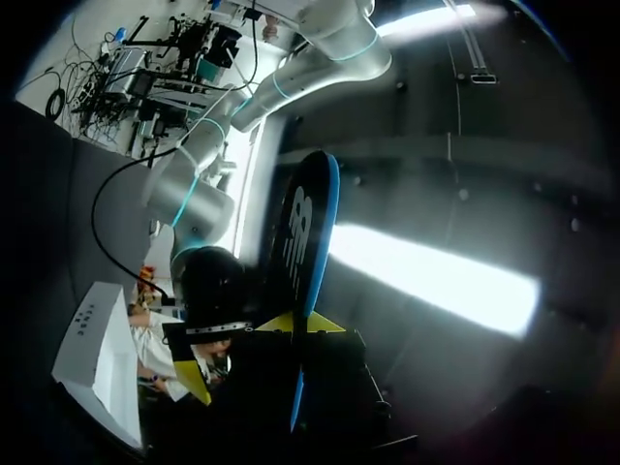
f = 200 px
Input: Checking: how far is point <324, 114> from my camera right now? Tell me briefly.
Output: It's about 12.3 feet away.
Input: Estimate the distance from the camera to point <461, 230>. Tell me briefly.
Output: Roughly 5.3 feet from the viewpoint.
Input: Find the distance between point <161, 122> and the camera. Tell me briefly.
Output: 7.0 feet from the camera.
